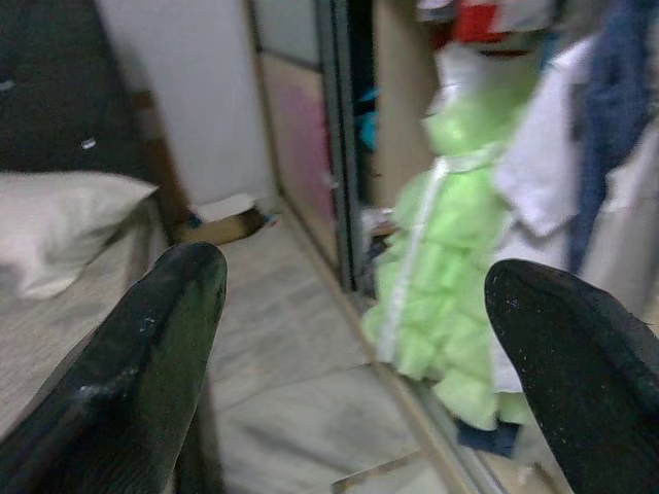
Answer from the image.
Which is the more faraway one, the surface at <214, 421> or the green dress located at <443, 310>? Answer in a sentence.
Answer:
Seen from the camera, of the surface at <214, 421> and the green dress located at <443, 310> the further one is the surface at <214, 421>.
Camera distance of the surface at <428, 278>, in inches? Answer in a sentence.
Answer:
Relative to the camera, the surface at <428, 278> sits at a depth of 31.1 in.
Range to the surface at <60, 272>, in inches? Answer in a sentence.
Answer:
The scene depth at the surface at <60, 272> is 35.0 in.
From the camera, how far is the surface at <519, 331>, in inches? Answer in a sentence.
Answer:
The depth of the surface at <519, 331> is 3.5 in.
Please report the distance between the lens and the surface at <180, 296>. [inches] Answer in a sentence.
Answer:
The surface at <180, 296> is at a depth of 2.9 in.
